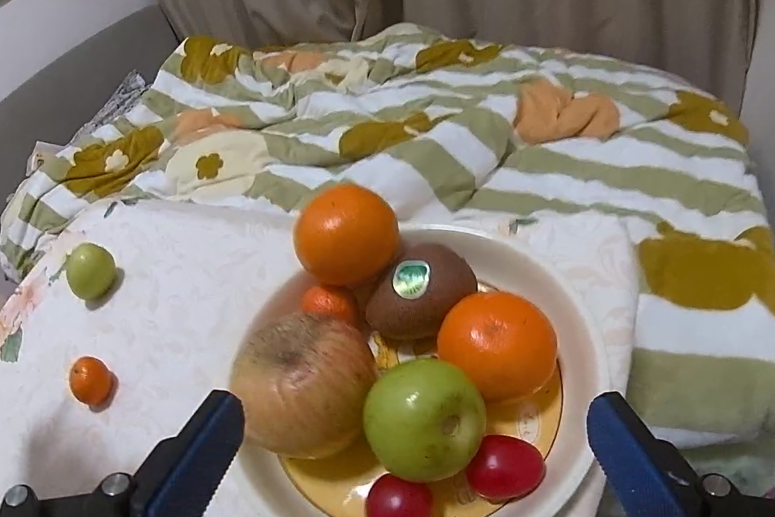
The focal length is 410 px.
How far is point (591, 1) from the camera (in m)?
0.926
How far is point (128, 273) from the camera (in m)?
0.336
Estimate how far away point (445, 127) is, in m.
0.648
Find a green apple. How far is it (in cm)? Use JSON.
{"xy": [424, 414], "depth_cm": 14.9}
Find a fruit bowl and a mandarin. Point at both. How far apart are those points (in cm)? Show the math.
Fruit bowl: at (312, 501), depth ≈ 17.9 cm
Mandarin: at (498, 338), depth ≈ 18.1 cm
Gap in the image plane ≈ 12.2 cm
Depth gap = 18.1 − 17.9 = 0.2 cm
Total distance = √(gap in the image plane² + depth gap²) = √(12.2² + 0.2²) = 12.2 cm
